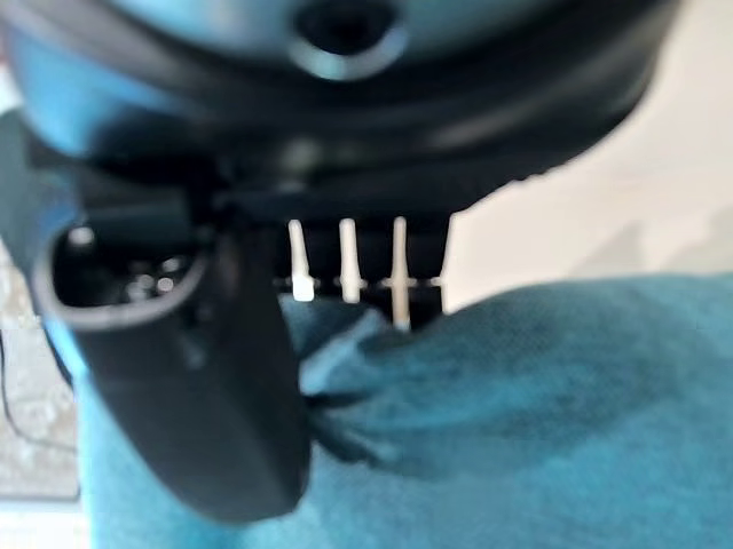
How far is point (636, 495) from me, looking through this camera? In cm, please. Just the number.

9.7

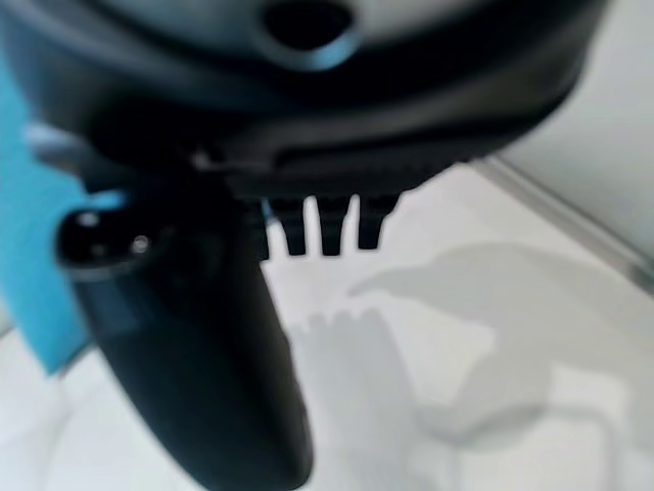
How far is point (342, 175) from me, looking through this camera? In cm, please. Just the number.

6.6

